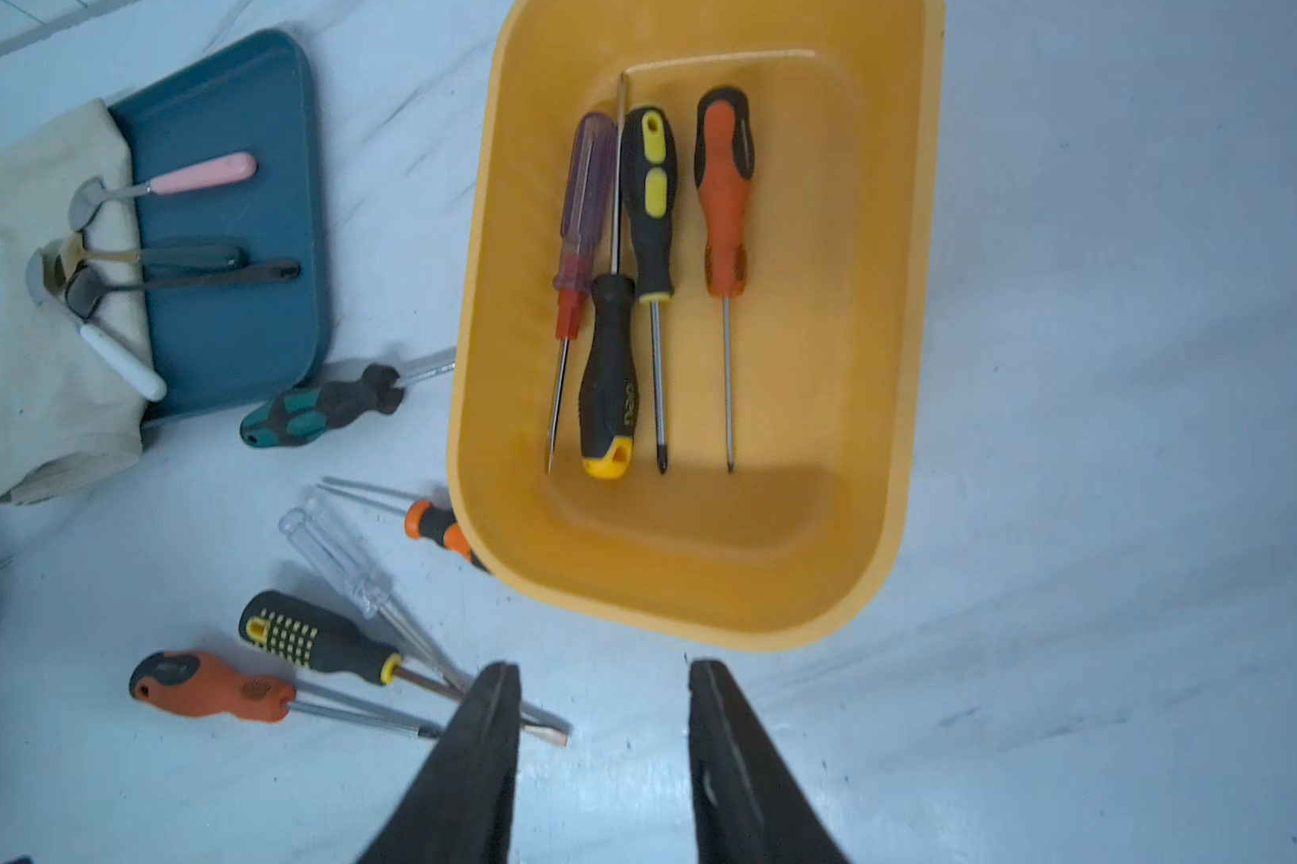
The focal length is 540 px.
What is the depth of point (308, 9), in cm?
35.0
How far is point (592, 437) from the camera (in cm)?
23.6
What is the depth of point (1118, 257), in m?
0.204
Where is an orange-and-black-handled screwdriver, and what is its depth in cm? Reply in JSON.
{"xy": [727, 151], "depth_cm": 22.9}
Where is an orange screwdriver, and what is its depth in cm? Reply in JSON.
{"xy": [185, 682], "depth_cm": 30.4}
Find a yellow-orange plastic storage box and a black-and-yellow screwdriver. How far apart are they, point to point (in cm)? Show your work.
Yellow-orange plastic storage box: pixel (785, 1), depth ~ 22.9 cm
Black-and-yellow screwdriver: pixel (647, 168), depth ~ 23.8 cm
Offset in the image plane ~ 8.6 cm
Depth offset = 23.8 - 22.9 = 0.9 cm
Total distance = sqrt(offset in the image plane**2 + depth offset**2) = sqrt(8.6**2 + 0.9**2) = 8.6 cm
